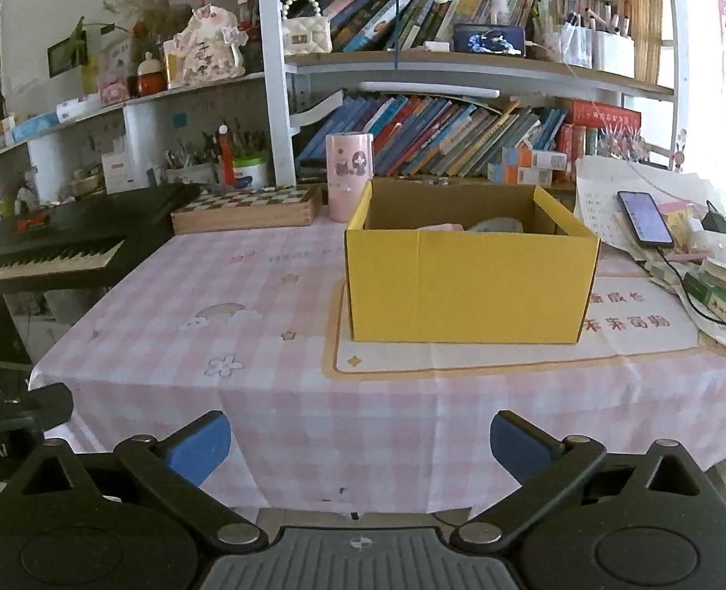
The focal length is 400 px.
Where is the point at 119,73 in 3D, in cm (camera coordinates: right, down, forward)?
(-61.4, -57.5, 80.3)

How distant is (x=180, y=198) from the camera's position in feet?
2.684

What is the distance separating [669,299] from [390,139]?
659 mm

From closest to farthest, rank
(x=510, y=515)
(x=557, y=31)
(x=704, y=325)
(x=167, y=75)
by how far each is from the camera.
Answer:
(x=510, y=515) < (x=704, y=325) < (x=557, y=31) < (x=167, y=75)

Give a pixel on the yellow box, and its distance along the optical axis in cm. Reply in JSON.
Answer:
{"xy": [469, 280], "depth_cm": 36.5}

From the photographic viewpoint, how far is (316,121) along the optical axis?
0.830 m

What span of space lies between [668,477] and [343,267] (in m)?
0.525

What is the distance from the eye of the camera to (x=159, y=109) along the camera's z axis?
38.40 inches

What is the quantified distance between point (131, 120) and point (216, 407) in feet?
2.833

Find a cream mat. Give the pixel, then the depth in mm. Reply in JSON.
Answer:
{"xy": [483, 355], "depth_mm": 382}

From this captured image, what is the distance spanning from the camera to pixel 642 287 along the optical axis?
1.627 feet

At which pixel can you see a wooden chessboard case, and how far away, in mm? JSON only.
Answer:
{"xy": [246, 206], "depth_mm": 731}

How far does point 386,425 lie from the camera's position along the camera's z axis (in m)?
0.356

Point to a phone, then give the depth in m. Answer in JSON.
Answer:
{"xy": [647, 220], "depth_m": 0.596}

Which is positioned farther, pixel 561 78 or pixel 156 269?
pixel 561 78

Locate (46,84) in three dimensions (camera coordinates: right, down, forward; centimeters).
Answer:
(-105.9, -73.2, 94.2)

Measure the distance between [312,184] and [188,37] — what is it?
44.0 centimetres

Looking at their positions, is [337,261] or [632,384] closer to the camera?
[632,384]

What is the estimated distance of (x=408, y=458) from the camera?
1.237ft

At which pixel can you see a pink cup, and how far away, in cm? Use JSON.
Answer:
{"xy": [349, 177], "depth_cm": 71.2}

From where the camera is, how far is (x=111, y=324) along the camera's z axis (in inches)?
18.12

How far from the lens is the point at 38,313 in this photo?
111.7 centimetres
